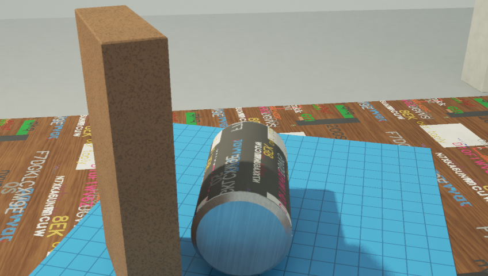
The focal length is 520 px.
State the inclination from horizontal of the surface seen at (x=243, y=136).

6 deg

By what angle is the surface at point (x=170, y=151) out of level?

90 deg

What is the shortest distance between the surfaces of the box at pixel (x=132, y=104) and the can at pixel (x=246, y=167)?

0.7 inches

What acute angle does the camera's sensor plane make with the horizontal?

65 deg

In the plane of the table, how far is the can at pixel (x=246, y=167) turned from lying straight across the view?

87 deg

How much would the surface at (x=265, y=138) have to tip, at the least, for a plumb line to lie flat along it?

65 deg

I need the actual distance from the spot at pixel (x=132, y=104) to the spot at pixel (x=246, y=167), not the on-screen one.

4.7 inches

